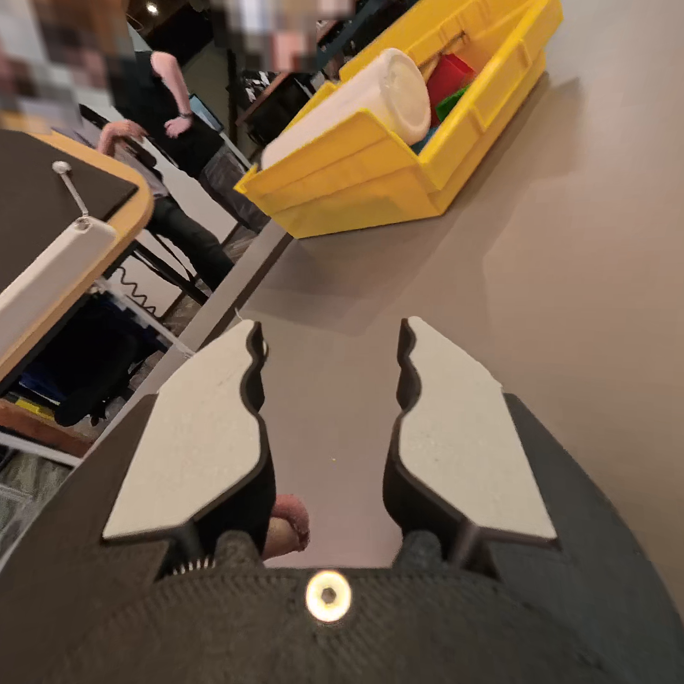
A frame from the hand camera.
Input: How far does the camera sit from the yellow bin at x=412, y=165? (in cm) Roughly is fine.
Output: roughly 26 cm
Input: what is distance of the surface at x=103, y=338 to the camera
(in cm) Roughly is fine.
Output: roughly 191 cm
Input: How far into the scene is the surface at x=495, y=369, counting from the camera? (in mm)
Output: roughly 175 mm
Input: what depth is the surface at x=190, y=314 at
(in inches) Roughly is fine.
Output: roughly 145 in
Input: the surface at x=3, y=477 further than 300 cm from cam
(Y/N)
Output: Y
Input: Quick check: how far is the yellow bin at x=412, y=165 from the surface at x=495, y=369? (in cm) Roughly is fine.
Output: roughly 16 cm
